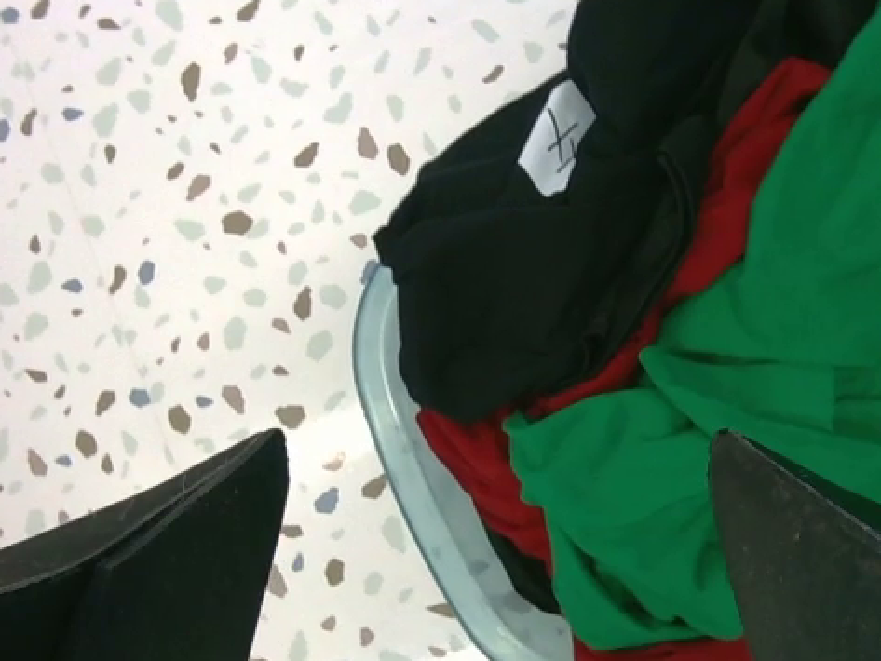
Q1. How far ahead, along the approach direction, is the white label at pixel [555, 138] from the gripper fingers (inches)?
A1. 7.3 in

Q2. State the lateral offset of the white label at pixel [555, 138] with respect to the gripper tips. (Unit: inches)
A2. right by 0.9 in

Q3. gap between jaw tips and the green shirt at pixel [842, 315] (inches)?
A3. 7.7 in

